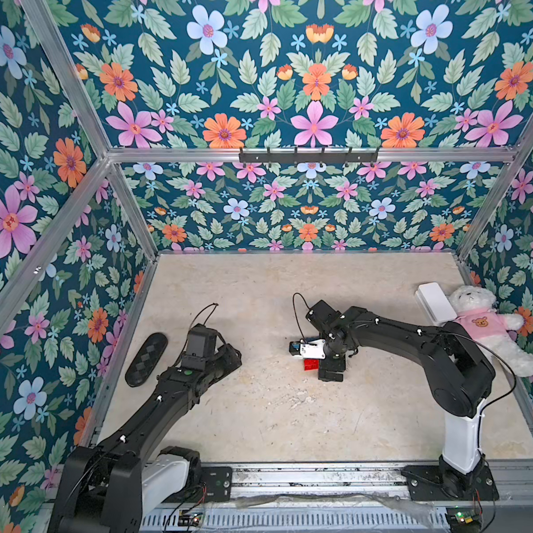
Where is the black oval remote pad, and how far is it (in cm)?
(153, 348), 94.2 cm
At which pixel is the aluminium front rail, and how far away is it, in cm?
(276, 487), 76.1 cm
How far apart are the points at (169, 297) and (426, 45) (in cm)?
100.1
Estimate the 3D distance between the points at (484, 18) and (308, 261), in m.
0.788
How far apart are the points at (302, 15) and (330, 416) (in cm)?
94.3
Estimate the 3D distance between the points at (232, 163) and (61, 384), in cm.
75.2
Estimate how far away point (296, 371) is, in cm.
92.9
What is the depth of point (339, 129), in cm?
90.2
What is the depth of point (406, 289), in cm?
111.9
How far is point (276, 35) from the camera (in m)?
0.732
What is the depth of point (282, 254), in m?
1.223
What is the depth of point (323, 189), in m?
1.062
